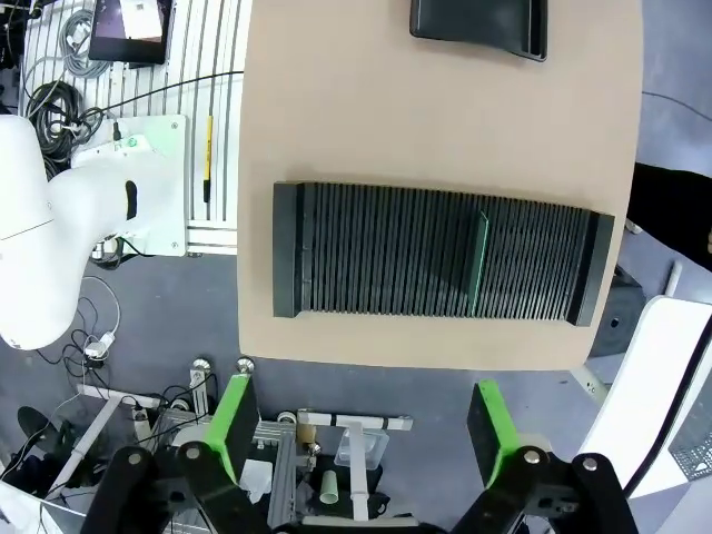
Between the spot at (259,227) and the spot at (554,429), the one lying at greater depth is the spot at (554,429).
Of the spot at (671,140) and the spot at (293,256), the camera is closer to the spot at (293,256).
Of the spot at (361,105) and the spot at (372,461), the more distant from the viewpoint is the spot at (372,461).
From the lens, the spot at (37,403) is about 1.69 metres away.
